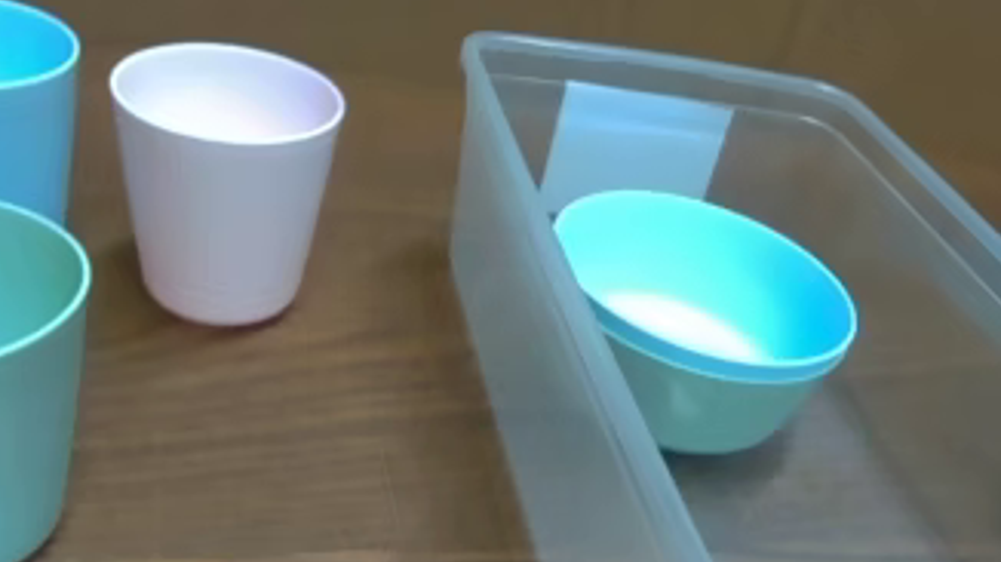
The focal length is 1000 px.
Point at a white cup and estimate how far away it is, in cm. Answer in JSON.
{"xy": [225, 112], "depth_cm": 37.1}
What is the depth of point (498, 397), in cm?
37.0
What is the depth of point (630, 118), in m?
0.434
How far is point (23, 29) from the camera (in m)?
0.346
